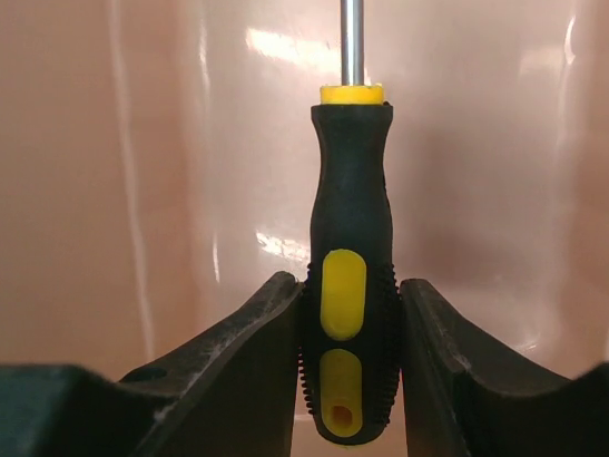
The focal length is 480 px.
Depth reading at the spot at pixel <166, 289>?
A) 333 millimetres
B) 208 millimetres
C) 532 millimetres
B
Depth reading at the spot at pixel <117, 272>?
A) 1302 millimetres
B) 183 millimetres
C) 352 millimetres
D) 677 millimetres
B
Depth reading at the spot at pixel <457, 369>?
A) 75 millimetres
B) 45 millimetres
A
